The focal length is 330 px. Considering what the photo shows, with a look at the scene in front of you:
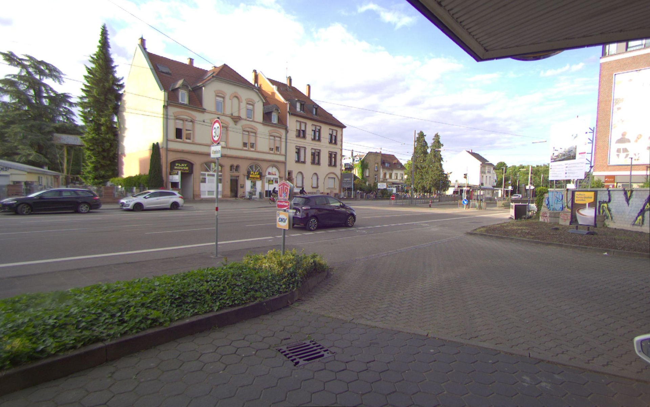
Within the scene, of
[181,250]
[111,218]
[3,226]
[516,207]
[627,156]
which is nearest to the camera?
[181,250]

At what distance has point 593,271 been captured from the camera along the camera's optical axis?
264 inches

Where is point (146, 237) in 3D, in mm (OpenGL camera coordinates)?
(-6021, -992, -11060)

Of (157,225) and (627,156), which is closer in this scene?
(157,225)

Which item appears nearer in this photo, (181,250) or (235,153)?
(181,250)

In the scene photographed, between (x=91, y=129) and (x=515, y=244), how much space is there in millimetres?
44846

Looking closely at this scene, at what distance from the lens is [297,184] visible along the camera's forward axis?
4662 cm

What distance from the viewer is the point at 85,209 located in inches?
841

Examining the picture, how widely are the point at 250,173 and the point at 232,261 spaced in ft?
111

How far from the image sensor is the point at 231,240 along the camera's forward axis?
11.2 m

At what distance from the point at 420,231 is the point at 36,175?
43.8 metres

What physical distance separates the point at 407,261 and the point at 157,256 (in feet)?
19.6

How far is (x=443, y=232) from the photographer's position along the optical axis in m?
13.8

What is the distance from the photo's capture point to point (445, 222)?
18.6 metres

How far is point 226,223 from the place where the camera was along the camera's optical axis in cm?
1502

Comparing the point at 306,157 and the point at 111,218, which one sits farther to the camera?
the point at 306,157

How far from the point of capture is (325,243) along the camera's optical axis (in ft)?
35.9

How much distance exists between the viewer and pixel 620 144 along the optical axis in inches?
1244

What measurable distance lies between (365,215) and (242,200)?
17.2m

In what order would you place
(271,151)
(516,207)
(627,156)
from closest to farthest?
(516,207) < (627,156) < (271,151)

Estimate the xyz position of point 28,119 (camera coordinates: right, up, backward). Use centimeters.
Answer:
(-5367, 1483, -5993)

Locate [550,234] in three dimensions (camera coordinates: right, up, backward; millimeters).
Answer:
(7539, -916, -11240)

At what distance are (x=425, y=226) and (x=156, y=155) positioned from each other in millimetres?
26606
